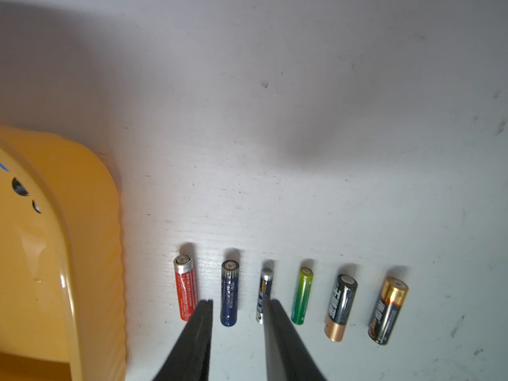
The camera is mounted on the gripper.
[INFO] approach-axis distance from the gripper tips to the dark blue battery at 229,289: 4.7 cm
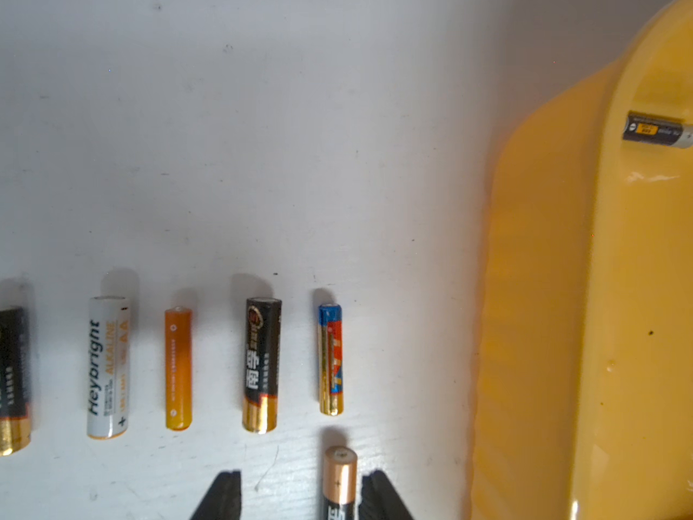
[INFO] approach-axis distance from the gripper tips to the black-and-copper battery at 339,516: 3.0 cm
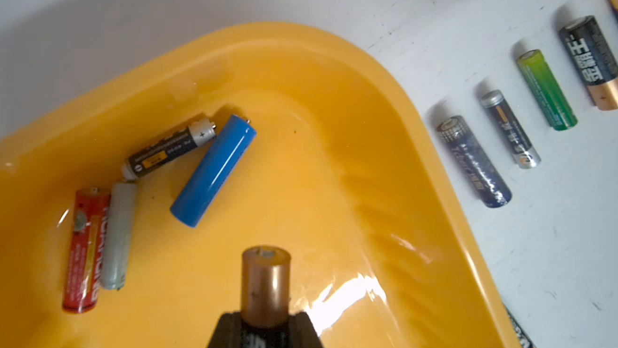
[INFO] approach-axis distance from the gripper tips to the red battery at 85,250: 3.8 cm
